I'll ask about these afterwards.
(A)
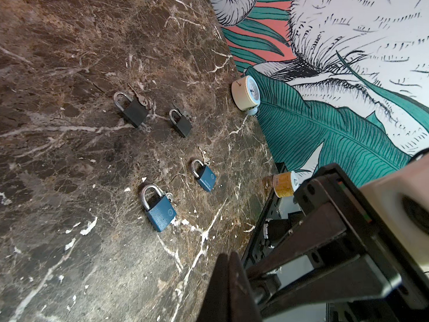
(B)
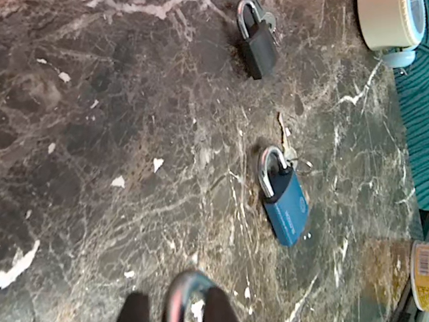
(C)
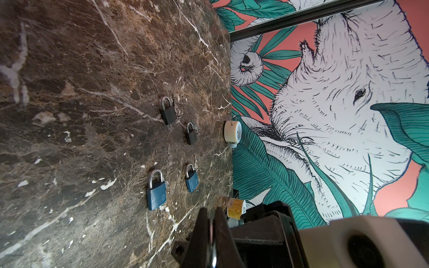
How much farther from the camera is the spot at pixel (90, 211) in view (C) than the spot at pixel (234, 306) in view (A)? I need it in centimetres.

12.3 centimeters

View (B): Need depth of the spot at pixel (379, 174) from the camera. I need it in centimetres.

53.4 centimeters

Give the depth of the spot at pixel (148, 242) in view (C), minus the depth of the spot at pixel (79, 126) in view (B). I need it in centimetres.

7.3 centimeters

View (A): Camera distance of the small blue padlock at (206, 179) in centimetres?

38.4 centimeters

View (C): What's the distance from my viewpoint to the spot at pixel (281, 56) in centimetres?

66.9 centimeters

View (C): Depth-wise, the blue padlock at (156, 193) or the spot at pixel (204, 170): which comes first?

the blue padlock at (156, 193)

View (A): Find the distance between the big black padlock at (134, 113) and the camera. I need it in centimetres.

29.6 centimeters

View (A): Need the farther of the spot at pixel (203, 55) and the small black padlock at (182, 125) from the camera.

the spot at pixel (203, 55)

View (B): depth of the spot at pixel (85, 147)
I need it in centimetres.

20.0 centimeters

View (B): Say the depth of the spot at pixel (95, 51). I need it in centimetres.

20.2 centimeters

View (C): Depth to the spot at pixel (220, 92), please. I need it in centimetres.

57.9 centimeters

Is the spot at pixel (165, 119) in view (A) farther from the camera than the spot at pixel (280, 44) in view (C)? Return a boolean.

false

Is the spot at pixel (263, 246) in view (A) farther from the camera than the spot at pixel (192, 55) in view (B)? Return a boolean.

true

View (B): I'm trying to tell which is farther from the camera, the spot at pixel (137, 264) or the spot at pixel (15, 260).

the spot at pixel (137, 264)

